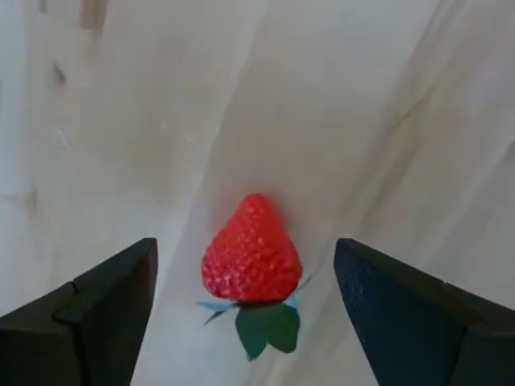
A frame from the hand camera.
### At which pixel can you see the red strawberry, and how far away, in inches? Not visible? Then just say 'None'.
(251, 252), 4 inches

